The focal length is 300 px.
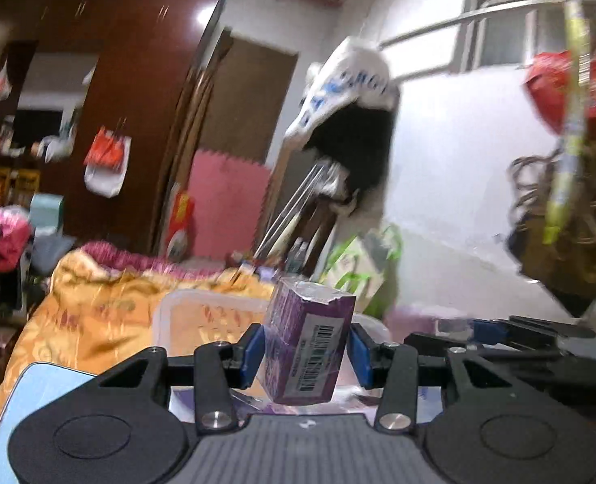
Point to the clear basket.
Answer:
[208,319]

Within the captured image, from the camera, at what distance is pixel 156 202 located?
214.2 centimetres

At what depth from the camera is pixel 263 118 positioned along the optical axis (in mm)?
2660

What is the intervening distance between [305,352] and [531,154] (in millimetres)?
895

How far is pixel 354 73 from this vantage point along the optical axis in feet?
3.742

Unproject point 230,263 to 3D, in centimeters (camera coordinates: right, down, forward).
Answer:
(-38.0, 12.0, 168.5)

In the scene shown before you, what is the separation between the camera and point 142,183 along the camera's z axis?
6.629 ft

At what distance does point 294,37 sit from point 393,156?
208.0cm

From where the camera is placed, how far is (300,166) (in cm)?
258.3

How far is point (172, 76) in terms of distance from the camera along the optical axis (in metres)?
1.857

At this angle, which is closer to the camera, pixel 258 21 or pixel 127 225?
pixel 127 225

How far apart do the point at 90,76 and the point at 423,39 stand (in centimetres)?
232.8

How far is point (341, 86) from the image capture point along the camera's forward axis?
109.3 centimetres

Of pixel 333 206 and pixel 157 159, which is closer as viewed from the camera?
pixel 333 206

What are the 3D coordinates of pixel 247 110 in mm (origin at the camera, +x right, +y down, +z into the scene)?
(-463, -1222, 2587)

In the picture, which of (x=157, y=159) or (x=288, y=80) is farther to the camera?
(x=288, y=80)

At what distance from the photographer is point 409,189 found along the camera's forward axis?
1147mm

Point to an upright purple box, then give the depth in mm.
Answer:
(305, 347), 137 mm

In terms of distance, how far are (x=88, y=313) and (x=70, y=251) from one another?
1.765 feet
